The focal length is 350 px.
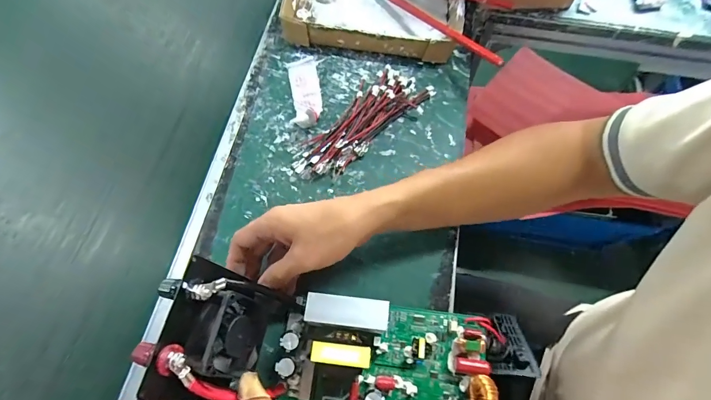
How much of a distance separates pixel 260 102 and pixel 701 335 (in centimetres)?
45.7

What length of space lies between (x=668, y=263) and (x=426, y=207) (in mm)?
185

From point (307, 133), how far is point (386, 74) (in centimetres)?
13.3

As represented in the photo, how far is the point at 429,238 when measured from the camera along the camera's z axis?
37.6 cm

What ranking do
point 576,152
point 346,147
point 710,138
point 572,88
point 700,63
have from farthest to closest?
point 572,88 > point 700,63 > point 346,147 > point 576,152 > point 710,138

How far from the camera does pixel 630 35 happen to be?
0.50m

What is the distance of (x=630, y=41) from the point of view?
0.51m

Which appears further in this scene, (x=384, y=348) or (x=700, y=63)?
(x=700, y=63)

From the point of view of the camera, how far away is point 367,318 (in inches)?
11.58

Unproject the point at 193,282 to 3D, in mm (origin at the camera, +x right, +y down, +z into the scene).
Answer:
(-123, 63, 270)

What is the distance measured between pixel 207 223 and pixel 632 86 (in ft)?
4.54

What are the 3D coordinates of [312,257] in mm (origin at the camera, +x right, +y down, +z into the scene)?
(-36, 48, 298)

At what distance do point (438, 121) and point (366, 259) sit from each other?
7.65 inches

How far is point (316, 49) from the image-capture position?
475 millimetres

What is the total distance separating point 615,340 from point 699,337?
3.01 inches

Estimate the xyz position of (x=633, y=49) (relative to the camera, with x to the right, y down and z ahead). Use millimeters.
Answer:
(414, -225, 526)

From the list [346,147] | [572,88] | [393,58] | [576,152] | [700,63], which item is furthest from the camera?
[572,88]

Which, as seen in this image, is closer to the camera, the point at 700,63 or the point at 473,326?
the point at 473,326

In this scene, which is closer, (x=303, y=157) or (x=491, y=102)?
(x=303, y=157)

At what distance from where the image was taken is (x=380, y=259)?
369 millimetres

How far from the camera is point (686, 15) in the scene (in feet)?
1.67

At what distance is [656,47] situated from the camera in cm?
51.8

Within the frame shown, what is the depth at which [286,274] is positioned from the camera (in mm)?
304
